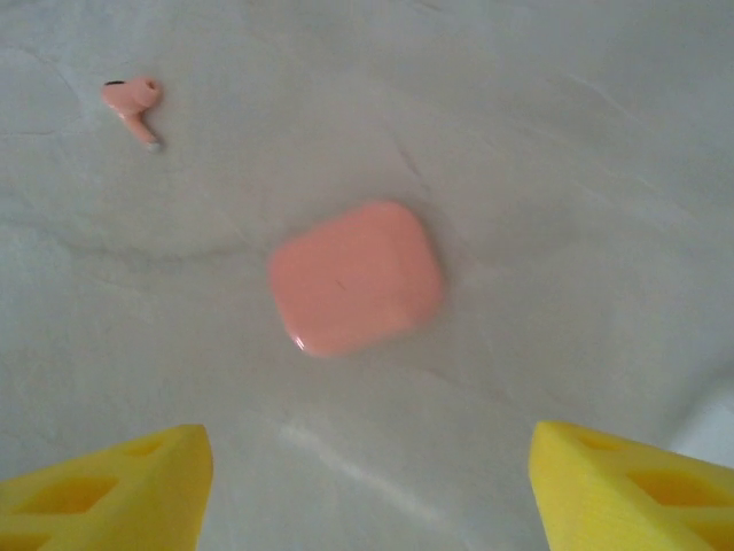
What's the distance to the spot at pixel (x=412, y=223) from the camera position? About 5.8 in.
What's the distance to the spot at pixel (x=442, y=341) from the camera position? About 6.4 in.
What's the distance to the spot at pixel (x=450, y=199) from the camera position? About 6.1 in.
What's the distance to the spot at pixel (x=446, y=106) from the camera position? About 6.0 in.
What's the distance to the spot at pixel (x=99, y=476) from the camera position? About 2.8 in.
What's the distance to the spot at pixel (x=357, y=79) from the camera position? About 6.4 in.
